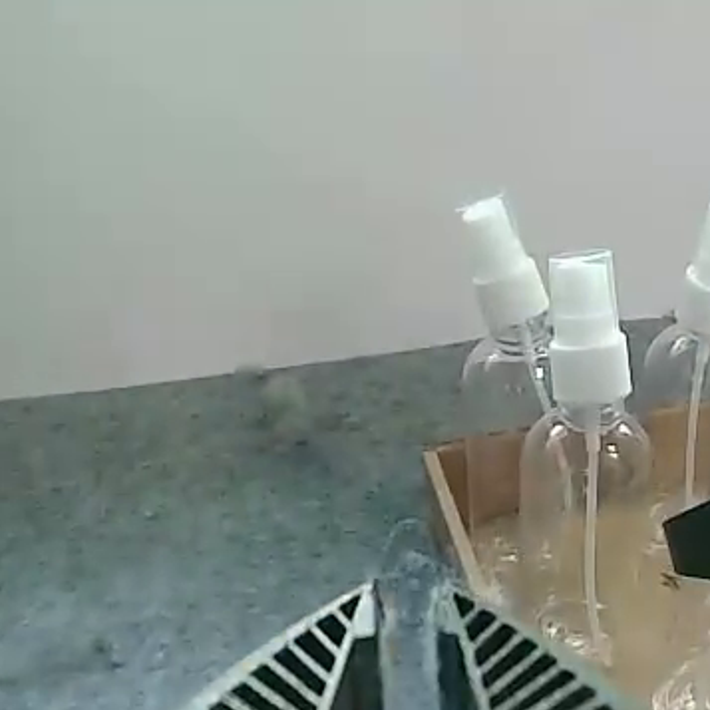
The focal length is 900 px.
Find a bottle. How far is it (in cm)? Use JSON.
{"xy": [585, 452], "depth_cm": 27.0}
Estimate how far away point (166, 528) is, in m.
0.394
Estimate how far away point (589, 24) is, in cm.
41.8
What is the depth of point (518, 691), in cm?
10.5
